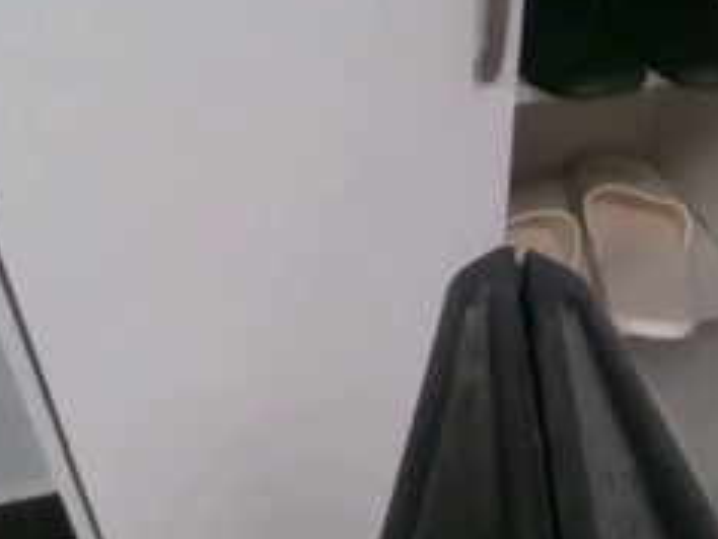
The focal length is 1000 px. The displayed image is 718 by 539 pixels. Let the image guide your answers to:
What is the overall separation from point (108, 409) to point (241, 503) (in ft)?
0.390

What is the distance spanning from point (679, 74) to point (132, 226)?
0.302 metres

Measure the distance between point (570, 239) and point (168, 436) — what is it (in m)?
0.340

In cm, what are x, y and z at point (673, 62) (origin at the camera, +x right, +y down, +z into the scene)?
(17.3, -11.4, 55.3)

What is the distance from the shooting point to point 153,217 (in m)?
0.459

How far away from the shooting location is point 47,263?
46.0 centimetres

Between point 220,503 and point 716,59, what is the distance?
1.245ft

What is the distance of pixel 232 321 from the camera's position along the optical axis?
0.509 m

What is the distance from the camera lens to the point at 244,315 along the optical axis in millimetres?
509

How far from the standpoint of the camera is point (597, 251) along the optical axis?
746 mm

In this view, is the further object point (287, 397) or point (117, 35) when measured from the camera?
point (287, 397)

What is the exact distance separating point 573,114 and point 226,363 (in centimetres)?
42.1

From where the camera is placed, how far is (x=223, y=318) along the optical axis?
50.8cm

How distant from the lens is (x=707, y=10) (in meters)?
0.583

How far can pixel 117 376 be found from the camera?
0.516 metres

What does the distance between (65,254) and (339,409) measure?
18.3cm

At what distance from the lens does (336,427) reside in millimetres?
581

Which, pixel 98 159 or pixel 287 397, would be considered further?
pixel 287 397

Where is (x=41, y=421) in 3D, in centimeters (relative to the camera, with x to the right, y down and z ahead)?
(-15.9, 7.7, 52.0)

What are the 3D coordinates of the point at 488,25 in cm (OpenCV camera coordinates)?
(5.5, -10.2, 43.0)
